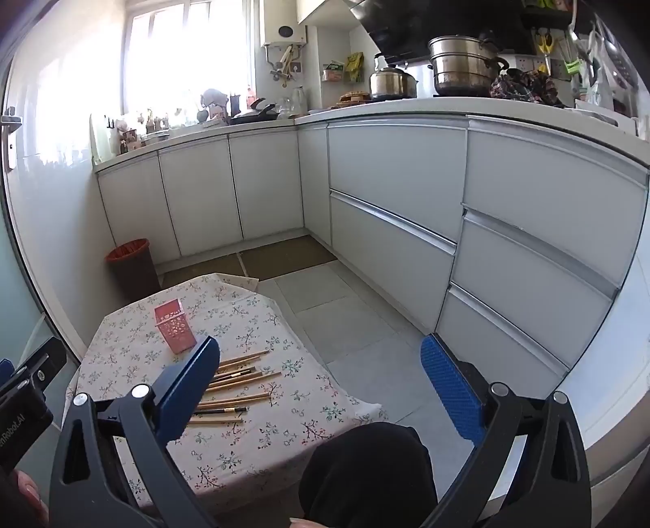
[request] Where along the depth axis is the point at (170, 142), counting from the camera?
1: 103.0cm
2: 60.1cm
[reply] 1
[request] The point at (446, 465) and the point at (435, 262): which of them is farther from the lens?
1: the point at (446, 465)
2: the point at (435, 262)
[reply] 2
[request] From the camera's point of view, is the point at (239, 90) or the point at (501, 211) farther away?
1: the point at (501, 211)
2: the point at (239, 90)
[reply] 2
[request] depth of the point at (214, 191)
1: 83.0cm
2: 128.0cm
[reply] 2
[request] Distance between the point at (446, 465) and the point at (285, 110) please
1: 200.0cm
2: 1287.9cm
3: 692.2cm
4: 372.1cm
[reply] 1
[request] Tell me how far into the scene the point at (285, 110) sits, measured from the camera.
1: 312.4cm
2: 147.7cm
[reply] 2
